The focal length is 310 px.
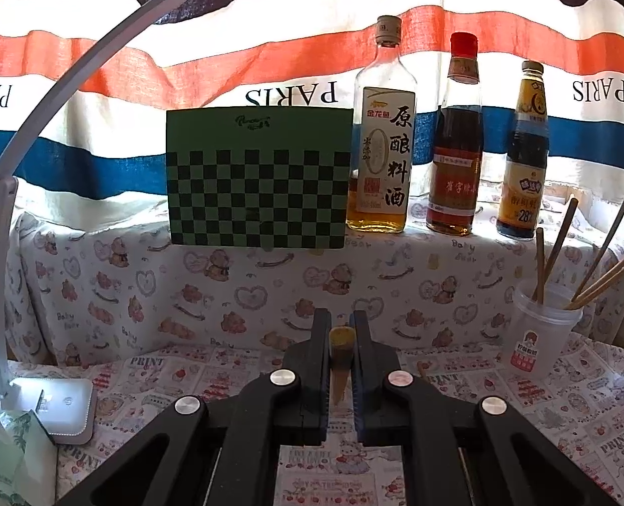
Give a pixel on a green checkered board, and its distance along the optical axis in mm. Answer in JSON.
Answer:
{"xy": [259, 177], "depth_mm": 266}

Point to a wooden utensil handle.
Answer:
(341, 365)

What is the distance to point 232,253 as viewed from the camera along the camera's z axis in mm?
316

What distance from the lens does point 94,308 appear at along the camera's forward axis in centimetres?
34.2

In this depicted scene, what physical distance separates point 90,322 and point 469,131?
0.56 metres

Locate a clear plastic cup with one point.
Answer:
(539,330)

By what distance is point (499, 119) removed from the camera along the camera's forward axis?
1.049 ft

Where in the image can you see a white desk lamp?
[55,410]

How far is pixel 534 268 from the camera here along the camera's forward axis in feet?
1.08

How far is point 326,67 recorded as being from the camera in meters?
0.36

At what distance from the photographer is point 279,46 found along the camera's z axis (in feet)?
0.99

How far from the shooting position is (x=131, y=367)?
0.32 m

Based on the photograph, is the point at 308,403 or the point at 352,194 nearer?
the point at 308,403

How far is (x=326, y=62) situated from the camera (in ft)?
1.15

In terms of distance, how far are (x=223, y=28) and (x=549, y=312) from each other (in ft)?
1.56

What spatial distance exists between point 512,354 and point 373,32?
45.0cm

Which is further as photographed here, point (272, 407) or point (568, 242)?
point (568, 242)

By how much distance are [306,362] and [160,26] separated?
1.333 feet

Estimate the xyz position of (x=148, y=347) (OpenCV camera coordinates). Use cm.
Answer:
(-21.2, 12.3, 34.2)

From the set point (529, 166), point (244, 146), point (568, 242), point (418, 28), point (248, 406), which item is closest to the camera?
point (248, 406)

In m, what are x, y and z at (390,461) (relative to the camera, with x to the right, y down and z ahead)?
(0.062, 0.179, 0.211)
